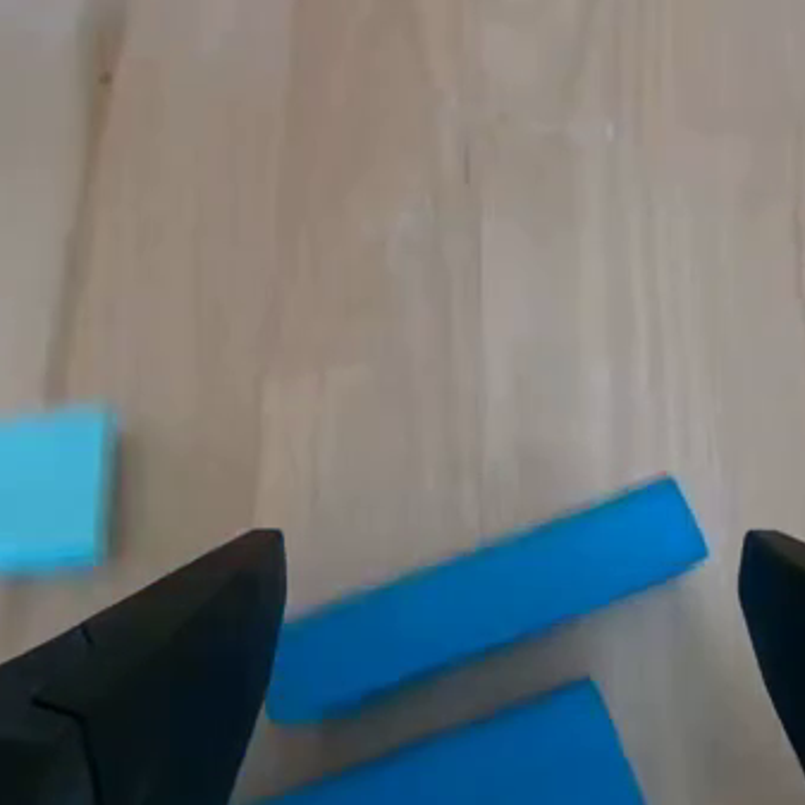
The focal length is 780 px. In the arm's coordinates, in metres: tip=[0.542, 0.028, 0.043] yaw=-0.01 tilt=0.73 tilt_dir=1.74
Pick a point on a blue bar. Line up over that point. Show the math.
Blue bar: pixel (514, 784)
Where the gripper would land: (526, 582)
Offset right in the image ≈ -0.003 m
Offset up in the image ≈ -0.031 m
Image right, in the arm's axes = (cos(yaw), sin(yaw)) = (cos(-0.01), sin(-0.01)) = (1.000, -0.010)
Image up, in the arm's axes = (-sin(yaw), cos(yaw)) = (0.010, 1.000)
Move = offset right * image right + offset up * image up = -0.003 * (1.000, -0.010) + (-0.031) * (0.010, 1.000) = (-0.003, -0.031) m
Target = tip + move = (0.542, 0.028) + (-0.003, -0.031) = (0.539, -0.003) m
Distance to move = sqrt((-0.003)^2 + (-0.031)^2) = 0.031 m
Lined up already (within 0.02 m)? 0.031 >= 0.02, so no
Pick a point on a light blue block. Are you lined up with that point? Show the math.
Light blue block: pixel (20, 469)
Where the gripper would land: (526, 582)
Offset right in the image ≈ -0.095 m
Offset up in the image ≈ 0.023 m
Image right, in the arm's axes = (cos(yaw), sin(yaw)) = (cos(-0.01), sin(-0.01)) = (1.000, -0.010)
Image up, in the arm's axes = (-sin(yaw), cos(yaw)) = (0.010, 1.000)
Move = offset right * image right + offset up * image up = -0.095 * (1.000, -0.010) + 0.023 * (0.010, 1.000) = (-0.095, 0.024) m
Target = tip + move = (0.542, 0.028) + (-0.095, 0.024) = (0.447, 0.052) m
Distance to move = sqrt((-0.095)^2 + 0.024^2) = 0.098 m
Lined up (within 0.02 m)? 0.098 >= 0.02, so no
